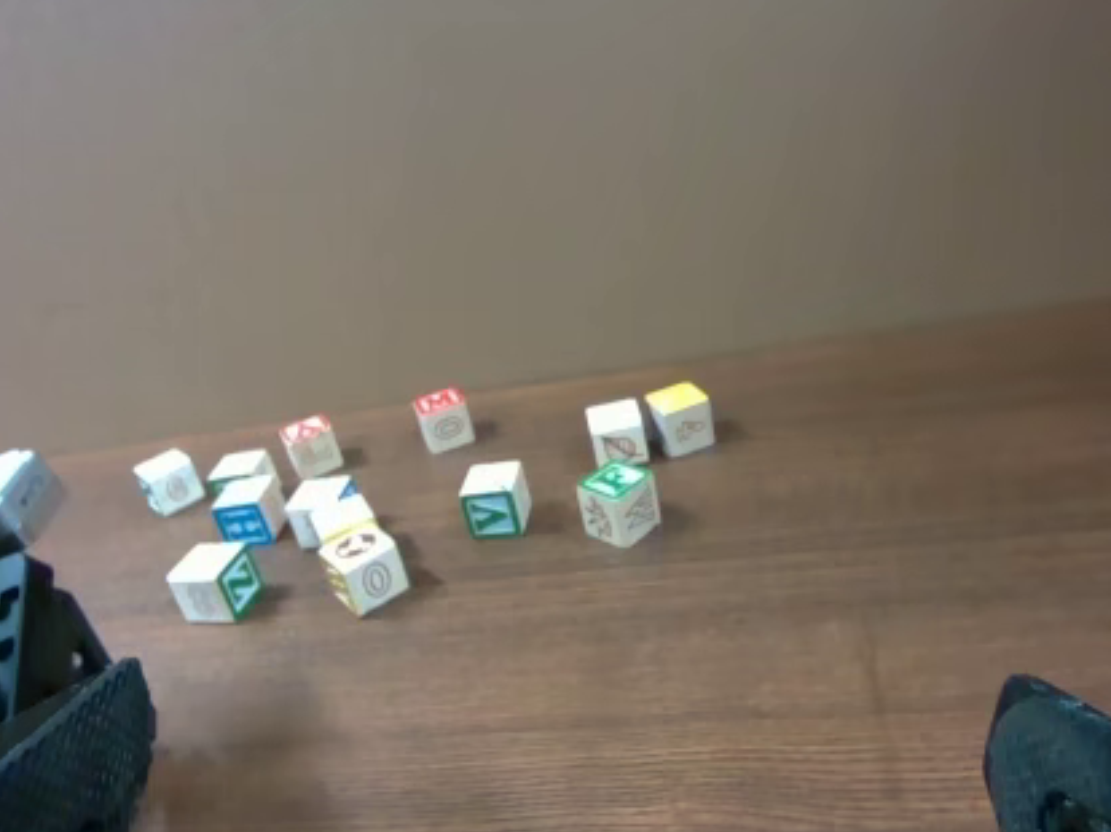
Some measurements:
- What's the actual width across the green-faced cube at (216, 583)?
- 42 mm
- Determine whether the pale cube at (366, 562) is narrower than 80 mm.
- yes
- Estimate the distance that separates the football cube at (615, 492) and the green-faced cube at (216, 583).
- 205 mm
